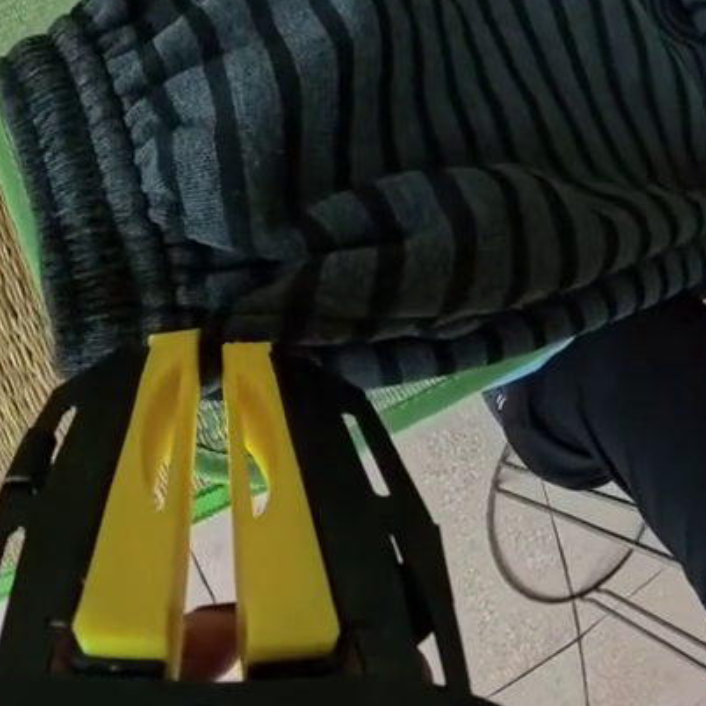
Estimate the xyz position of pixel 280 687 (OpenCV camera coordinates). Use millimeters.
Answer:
(-6, 40, 51)

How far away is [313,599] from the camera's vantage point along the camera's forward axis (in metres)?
0.068

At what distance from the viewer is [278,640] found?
0.062 meters

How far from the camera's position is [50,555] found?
6.1 centimetres

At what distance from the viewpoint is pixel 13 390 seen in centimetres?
20.9

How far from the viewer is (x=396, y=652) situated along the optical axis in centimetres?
6.4

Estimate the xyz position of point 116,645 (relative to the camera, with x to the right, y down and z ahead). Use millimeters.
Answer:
(-30, 41, 55)

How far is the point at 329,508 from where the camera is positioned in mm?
83

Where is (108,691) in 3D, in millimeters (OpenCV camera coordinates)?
(-26, 40, 44)

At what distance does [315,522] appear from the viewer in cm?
8.1

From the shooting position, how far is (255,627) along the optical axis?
0.205 feet

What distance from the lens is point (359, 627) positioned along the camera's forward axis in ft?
0.217
